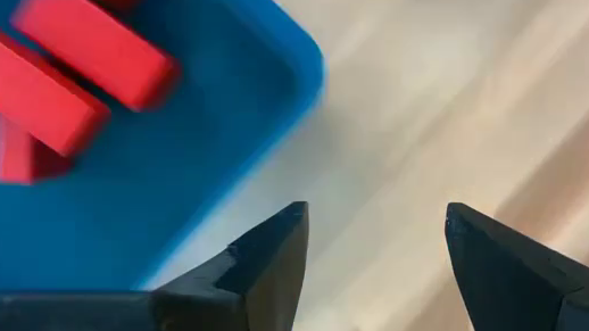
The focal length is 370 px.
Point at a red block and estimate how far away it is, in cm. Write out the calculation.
Pixel: (64, 22)
Edge pixels: (78, 70), (114, 19)
Apparent size = sqrt((114 - 78)**2 + (70 - 19)**2) = 62 px
Real size ~ 2.8 cm
Distance = focal length * real size / apparent size = 370 * 2.8 / 62 = 16.7 cm
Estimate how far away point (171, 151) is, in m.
0.202
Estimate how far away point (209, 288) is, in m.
0.059
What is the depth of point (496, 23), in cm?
21.5
